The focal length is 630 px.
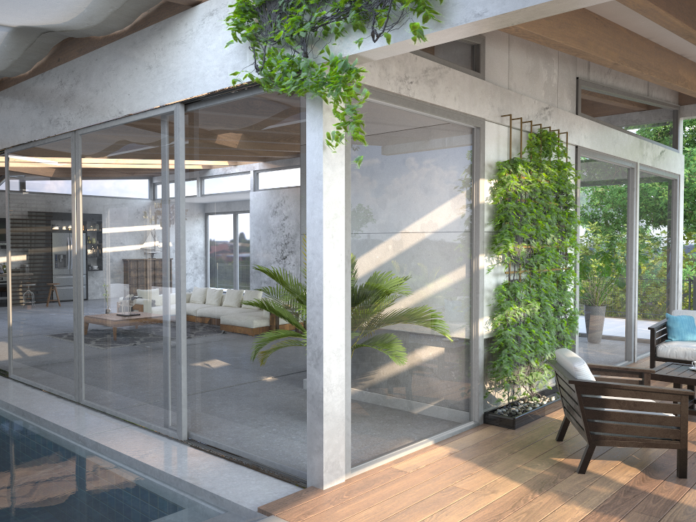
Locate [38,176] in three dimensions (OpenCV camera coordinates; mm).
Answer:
(-3365, -915, 6877)

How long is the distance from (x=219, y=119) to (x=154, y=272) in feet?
4.75

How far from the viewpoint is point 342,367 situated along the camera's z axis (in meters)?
4.16

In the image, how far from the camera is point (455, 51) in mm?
5210

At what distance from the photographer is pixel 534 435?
523 cm

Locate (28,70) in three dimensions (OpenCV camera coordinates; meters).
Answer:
(-3.51, -2.09, 6.95)

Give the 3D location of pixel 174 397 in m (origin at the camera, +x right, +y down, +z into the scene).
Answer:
(-1.43, 1.12, 5.19)

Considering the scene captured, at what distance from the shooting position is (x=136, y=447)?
497 cm

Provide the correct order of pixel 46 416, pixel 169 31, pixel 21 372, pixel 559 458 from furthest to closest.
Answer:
pixel 21 372 → pixel 46 416 → pixel 169 31 → pixel 559 458

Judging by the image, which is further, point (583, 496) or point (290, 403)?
point (290, 403)

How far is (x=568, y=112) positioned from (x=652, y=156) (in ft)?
9.26

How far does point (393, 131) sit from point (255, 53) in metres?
1.11

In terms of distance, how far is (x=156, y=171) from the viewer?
17.4ft

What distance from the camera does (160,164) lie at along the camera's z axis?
5.26m

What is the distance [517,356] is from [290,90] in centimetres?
314

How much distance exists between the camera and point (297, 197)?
4292 mm

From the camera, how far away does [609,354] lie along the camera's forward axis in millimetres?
7922

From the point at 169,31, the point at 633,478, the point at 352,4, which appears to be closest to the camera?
the point at 352,4

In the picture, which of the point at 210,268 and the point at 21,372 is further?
the point at 21,372

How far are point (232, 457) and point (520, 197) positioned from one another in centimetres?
329

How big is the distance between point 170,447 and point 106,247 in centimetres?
204

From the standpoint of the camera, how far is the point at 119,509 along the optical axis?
13.0ft

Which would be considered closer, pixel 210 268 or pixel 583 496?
pixel 583 496
